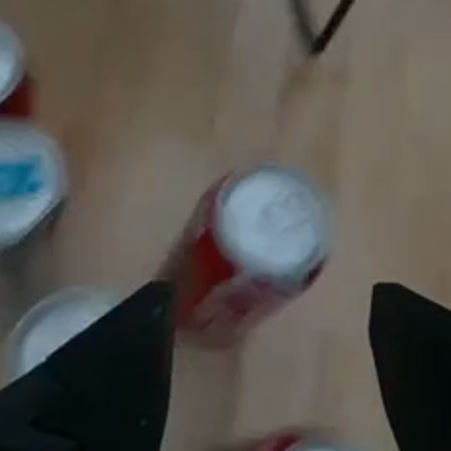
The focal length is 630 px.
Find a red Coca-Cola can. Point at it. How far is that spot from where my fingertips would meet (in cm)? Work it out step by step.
Where the fingertips would meet: at (277, 315), depth ≈ 11.0 cm
Red Coca-Cola can: at (246, 258), depth ≈ 26.9 cm
Forward = object depth - fingertip depth = 26.9 - 11.0 = 15.9 cm
Right of the fingertips ≈ 0.2 cm
Down from the fingertips ≈ 0.4 cm
Total distance = sqrt(forward^2 + right^2 + down^2) = sqrt(15.9^2 + 0.2^2 + 0.4^2) = 15.9 cm
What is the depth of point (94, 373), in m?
0.07
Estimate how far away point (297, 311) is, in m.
0.40
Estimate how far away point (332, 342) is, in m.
0.39
